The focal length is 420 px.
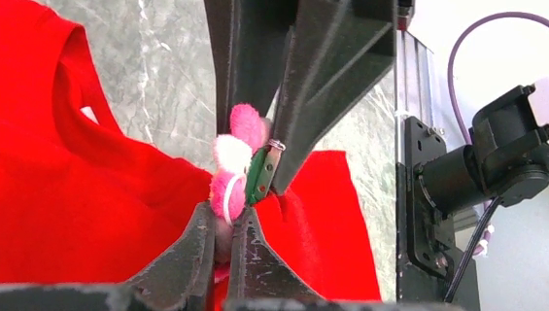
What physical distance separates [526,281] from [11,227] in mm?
585

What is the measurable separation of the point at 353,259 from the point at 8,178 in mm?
270

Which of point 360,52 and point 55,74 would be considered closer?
point 360,52

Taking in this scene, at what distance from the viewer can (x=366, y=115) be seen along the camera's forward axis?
19.36 inches

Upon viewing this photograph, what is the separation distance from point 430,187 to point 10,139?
0.397 metres

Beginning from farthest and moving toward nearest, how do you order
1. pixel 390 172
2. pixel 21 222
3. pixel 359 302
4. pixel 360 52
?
pixel 390 172, pixel 21 222, pixel 360 52, pixel 359 302

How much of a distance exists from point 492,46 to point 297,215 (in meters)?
0.498

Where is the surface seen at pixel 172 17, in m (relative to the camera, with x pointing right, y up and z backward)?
(-0.090, 0.122, -0.366)

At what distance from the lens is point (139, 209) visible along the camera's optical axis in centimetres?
26.4

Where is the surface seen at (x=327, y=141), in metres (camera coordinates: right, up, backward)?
(0.053, 0.014, -0.425)

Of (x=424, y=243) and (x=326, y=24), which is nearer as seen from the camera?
(x=326, y=24)

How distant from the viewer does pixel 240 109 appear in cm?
15.2

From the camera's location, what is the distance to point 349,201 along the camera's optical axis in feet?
1.299

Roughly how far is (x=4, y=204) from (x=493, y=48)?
0.684 m

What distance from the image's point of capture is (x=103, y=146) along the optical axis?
262 mm

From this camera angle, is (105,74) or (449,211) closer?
(105,74)

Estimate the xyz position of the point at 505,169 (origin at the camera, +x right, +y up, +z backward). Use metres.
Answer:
(0.213, -0.013, -0.398)

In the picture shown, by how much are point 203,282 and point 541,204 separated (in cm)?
75.9

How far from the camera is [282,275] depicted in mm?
84

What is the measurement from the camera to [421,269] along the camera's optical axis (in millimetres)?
424

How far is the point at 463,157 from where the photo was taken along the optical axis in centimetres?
43.9

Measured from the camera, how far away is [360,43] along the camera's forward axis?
0.162 m

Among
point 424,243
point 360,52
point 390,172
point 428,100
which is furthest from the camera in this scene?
point 428,100
